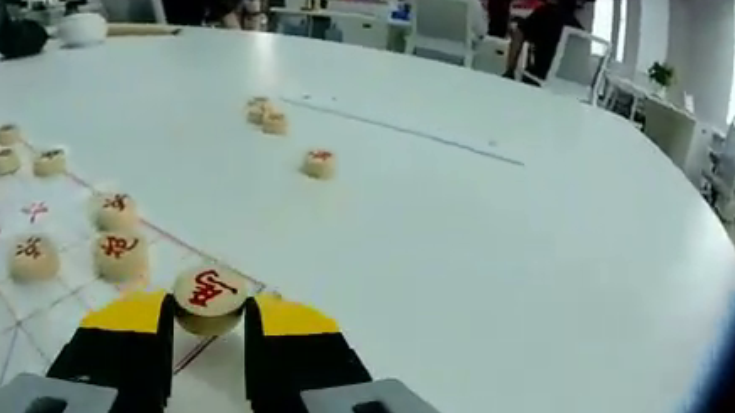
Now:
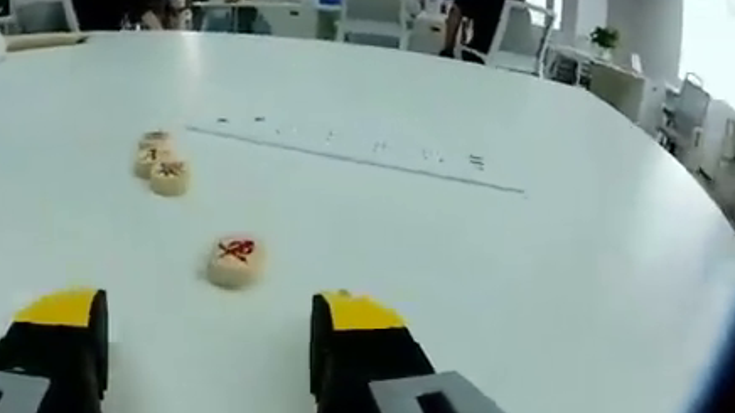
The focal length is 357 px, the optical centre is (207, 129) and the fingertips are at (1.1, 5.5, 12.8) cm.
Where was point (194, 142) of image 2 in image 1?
[286, 118]
